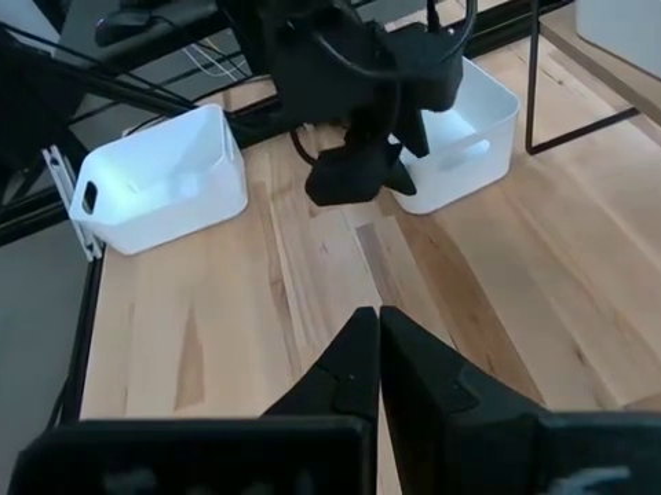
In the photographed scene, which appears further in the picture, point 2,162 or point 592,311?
point 2,162

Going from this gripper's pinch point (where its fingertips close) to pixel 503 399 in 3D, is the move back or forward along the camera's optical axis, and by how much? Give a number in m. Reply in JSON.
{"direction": "back", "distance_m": 0.047}

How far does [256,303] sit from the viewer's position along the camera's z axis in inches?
18.21

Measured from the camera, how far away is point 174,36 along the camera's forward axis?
88.8 cm

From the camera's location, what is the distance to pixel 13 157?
2.652m

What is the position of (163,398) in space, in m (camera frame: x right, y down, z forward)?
(-0.159, 0.143, 0.424)

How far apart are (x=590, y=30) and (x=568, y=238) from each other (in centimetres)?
17.2

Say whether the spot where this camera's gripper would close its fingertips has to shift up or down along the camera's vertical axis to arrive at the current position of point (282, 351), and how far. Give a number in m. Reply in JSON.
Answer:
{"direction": "down", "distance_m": 0.078}

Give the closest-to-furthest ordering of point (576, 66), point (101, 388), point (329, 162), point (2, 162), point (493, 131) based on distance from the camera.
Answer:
1. point (329, 162)
2. point (493, 131)
3. point (101, 388)
4. point (576, 66)
5. point (2, 162)

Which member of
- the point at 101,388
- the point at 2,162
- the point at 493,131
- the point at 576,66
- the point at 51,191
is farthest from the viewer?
the point at 2,162

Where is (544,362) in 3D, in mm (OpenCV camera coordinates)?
(167, 90, 343)

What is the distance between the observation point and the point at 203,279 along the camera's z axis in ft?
1.656

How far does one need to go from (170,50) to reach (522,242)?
31.74 inches

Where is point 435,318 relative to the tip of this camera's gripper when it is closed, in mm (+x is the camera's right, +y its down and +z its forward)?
(81, 44, 284)

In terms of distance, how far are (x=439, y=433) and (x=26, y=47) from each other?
2.013 feet

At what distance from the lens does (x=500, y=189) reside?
46.0 centimetres

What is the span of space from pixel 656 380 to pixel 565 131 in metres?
0.280

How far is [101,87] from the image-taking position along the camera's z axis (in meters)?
0.544

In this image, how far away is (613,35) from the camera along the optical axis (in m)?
0.307

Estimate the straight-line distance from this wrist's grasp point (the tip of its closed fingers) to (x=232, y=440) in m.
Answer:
0.077

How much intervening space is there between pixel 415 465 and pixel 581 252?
1.249 feet

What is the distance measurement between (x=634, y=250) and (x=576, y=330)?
0.308ft

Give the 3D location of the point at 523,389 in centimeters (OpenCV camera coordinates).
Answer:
(14.7, 10.8, 33.5)

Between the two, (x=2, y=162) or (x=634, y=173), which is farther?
(x=2, y=162)

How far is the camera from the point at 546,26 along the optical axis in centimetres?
36.4

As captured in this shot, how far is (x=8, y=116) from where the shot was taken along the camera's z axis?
53.4 centimetres

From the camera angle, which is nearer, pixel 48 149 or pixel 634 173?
pixel 634 173
